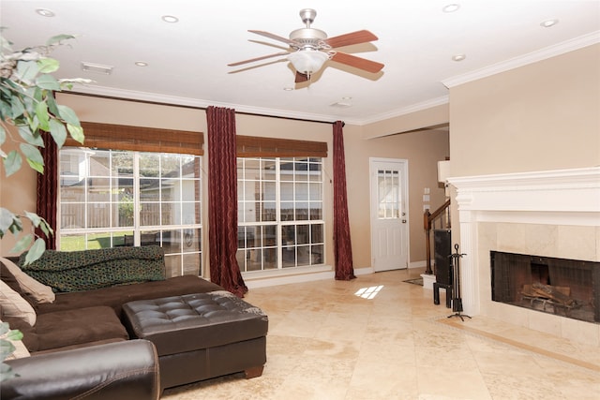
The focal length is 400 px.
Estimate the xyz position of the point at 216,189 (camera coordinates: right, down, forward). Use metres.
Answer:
(-1.17, -0.14, 5.57)

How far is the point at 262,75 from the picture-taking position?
4496 mm

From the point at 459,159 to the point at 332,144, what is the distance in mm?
2535

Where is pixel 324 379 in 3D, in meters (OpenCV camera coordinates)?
(0.18, 1.31, 2.90)

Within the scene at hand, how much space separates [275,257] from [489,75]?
3.91 m

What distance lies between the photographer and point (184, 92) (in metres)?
5.15

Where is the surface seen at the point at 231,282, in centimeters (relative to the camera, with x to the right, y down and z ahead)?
(-96, 115, 556)

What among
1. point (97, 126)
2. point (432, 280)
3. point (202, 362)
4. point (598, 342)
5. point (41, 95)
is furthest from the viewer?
point (432, 280)

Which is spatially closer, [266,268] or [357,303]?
[357,303]

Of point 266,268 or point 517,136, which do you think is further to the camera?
point 266,268

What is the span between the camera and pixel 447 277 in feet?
16.7

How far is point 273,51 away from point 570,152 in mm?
2898

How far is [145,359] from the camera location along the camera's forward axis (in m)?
1.49

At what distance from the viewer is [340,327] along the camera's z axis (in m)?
4.11

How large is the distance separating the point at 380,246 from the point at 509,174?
357 cm

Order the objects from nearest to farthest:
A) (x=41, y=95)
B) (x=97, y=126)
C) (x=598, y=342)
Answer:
(x=41, y=95) < (x=598, y=342) < (x=97, y=126)

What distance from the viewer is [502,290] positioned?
430cm

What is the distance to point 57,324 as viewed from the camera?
2654mm

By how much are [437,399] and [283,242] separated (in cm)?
408

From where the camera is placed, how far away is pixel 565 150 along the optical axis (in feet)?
12.0

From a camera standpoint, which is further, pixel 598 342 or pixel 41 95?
pixel 598 342

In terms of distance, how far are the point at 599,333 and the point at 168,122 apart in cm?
528

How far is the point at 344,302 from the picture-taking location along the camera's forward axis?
5141 millimetres
